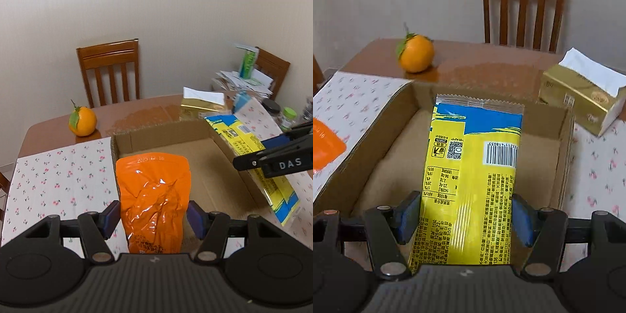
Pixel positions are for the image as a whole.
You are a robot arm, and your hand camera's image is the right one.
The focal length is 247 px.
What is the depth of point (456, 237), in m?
0.126
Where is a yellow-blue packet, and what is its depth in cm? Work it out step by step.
Pixel: (471, 175)
Edges: (423, 181), (513, 189)
Apparent size = sqrt((513 - 423)**2 + (189 - 181)**2) = 90 px
True size ~ 5.3 cm
Distance = focal length * true size / apparent size = 247 * 5.3 / 90 = 14.5 cm
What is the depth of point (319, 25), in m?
1.549
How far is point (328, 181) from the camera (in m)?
0.258
